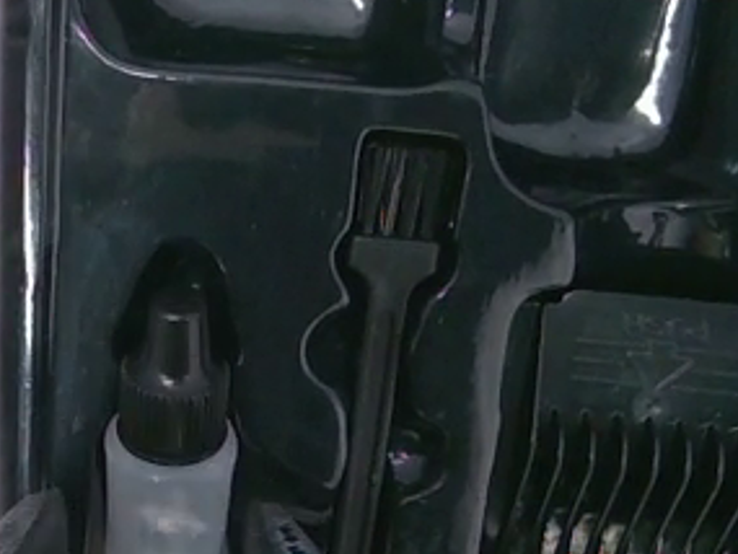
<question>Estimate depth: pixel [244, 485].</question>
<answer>0.152 m</answer>
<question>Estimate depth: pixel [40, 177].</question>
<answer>0.135 m</answer>
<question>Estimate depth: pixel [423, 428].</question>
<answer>0.153 m</answer>
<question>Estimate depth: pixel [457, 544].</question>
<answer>0.158 m</answer>
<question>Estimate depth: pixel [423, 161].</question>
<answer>0.146 m</answer>
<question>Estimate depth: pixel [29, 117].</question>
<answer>0.133 m</answer>
